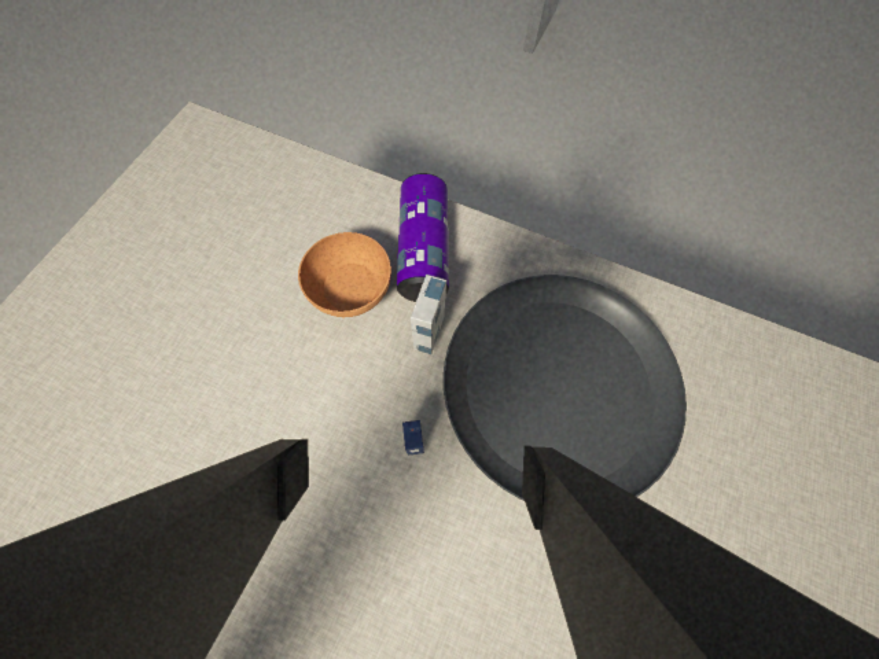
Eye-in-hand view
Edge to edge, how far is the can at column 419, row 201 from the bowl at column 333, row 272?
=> around 0.7cm
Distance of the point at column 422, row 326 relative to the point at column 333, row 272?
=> around 14.6cm
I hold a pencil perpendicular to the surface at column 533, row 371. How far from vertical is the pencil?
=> around 0 deg
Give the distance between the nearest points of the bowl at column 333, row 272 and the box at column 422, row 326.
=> around 4.0cm
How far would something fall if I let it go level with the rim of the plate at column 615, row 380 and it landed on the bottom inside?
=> around 1.8cm
